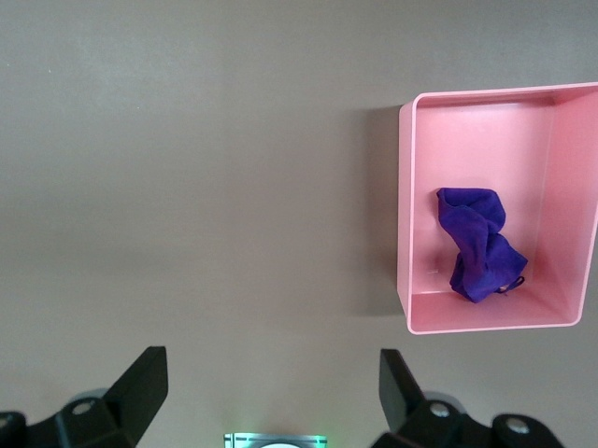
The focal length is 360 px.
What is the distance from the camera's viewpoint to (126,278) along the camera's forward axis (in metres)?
0.593

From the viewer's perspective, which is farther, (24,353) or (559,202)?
(24,353)

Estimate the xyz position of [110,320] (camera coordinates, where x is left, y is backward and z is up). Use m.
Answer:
(0.327, -0.616, -0.164)

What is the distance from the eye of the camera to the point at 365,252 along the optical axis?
0.576 m

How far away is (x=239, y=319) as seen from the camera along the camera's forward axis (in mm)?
612

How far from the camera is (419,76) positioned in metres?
0.502

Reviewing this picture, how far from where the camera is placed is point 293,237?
0.569 meters

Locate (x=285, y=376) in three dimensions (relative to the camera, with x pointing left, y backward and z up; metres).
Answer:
(0.028, -0.645, -0.271)

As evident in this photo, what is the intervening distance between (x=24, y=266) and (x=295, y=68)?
0.538 meters

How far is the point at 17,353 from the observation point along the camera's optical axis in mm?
637

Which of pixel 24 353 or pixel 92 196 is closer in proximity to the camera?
pixel 92 196

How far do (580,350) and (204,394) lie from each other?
0.672 metres

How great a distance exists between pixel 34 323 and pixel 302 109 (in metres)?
0.581

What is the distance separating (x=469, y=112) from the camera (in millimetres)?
515

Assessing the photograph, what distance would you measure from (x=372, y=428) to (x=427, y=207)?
17.07 inches

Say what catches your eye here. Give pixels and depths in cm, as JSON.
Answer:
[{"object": "pink bin", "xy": [403, 215], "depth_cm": 51.7}]

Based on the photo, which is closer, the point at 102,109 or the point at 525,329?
the point at 102,109

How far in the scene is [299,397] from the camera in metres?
0.658
